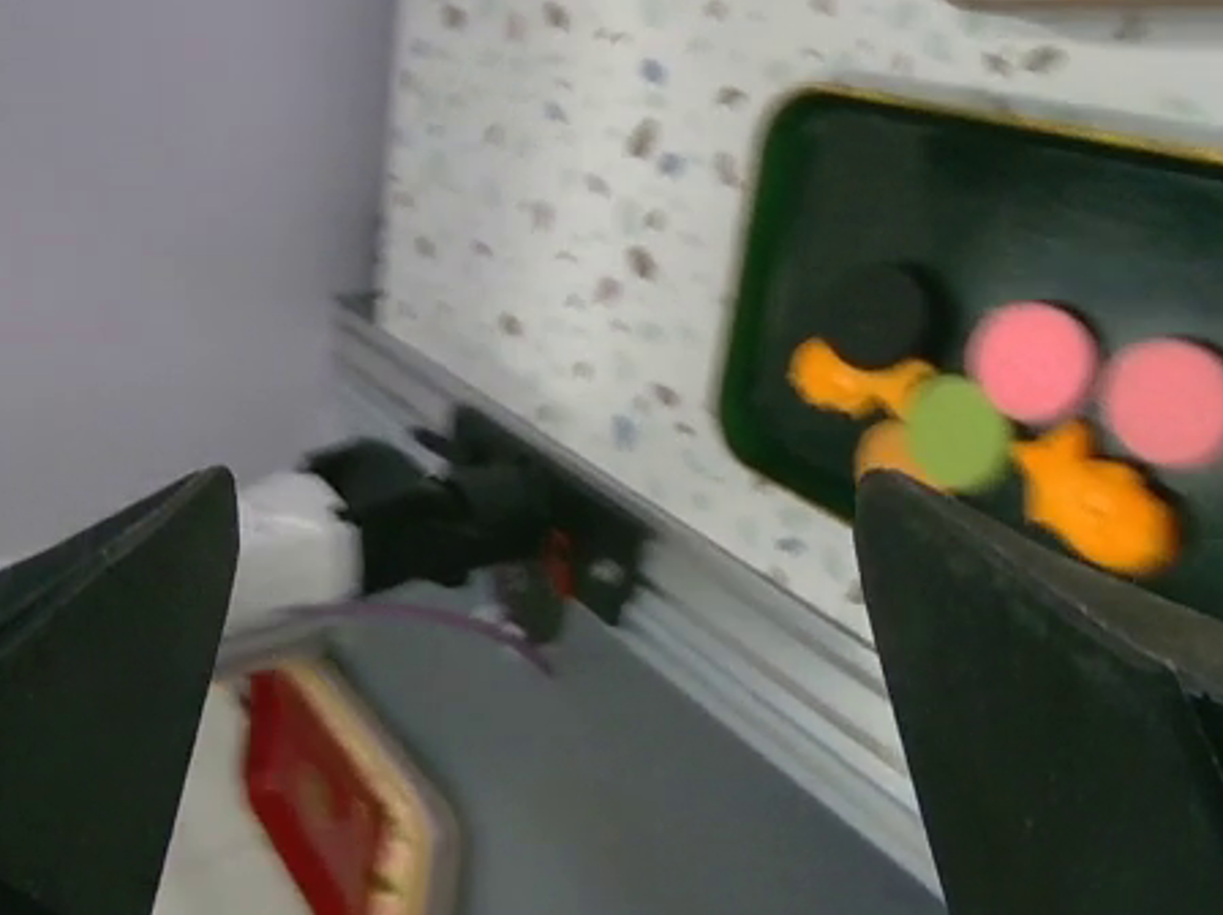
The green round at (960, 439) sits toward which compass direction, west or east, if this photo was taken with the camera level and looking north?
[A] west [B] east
[B]
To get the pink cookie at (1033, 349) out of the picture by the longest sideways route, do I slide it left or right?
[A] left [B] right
[A]
